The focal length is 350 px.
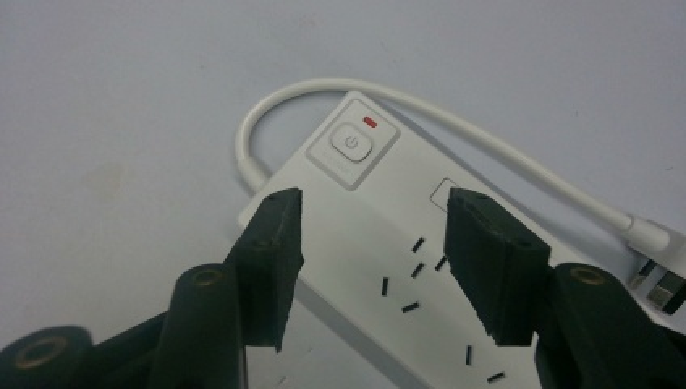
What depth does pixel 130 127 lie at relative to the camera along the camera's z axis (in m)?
0.19

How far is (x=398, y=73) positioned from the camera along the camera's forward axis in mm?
199

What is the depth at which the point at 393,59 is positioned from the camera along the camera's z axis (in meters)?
0.20

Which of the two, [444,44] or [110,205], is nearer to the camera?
[110,205]

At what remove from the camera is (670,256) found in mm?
152

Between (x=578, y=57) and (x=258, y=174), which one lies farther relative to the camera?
(x=578, y=57)

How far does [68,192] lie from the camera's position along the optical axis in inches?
7.22

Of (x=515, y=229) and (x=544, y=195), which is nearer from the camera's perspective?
(x=515, y=229)

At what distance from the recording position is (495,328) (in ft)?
0.25

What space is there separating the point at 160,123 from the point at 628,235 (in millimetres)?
238

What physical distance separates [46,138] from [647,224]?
30.2cm

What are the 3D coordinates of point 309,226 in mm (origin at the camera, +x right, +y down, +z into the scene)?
(-14, 14, 156)

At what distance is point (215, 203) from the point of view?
7.18 inches

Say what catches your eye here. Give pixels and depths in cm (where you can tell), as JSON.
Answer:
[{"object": "cable", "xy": [503, 158]}, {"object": "small red light", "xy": [369, 122], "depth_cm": 16.4}, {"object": "plug", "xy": [662, 284], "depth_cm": 16.3}, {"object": "round power button", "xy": [351, 145], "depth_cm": 16.1}, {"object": "power strip", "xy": [368, 213], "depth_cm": 15.7}]

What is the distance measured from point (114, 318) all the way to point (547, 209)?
0.737 feet

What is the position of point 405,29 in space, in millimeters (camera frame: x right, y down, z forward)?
(37, -96, 206)

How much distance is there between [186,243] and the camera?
0.583 ft

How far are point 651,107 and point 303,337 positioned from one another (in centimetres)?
22.7
